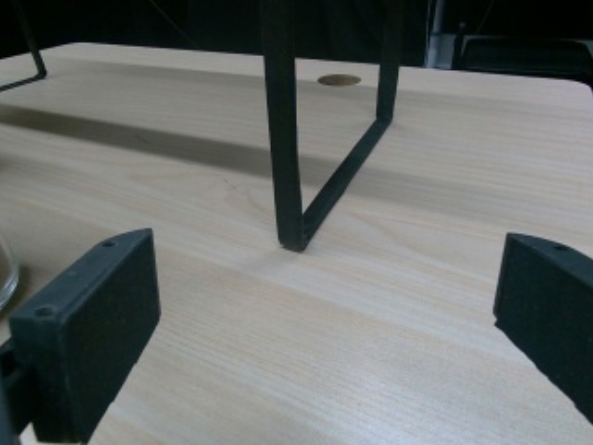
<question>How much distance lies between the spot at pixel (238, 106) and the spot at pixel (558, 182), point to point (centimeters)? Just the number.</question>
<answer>21.8</answer>
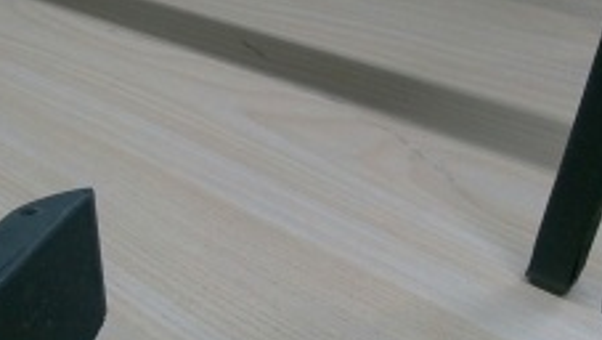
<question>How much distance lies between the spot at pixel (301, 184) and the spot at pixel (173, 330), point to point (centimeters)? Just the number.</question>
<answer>5.9</answer>
